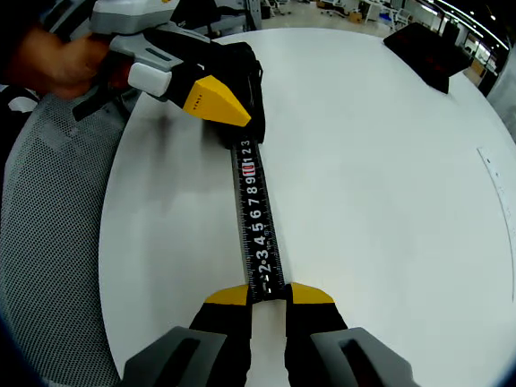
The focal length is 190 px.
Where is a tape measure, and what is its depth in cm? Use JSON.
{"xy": [266, 284], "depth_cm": 10.5}
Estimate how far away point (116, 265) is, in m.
0.13
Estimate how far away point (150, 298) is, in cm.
12.2
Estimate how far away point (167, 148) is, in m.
0.19
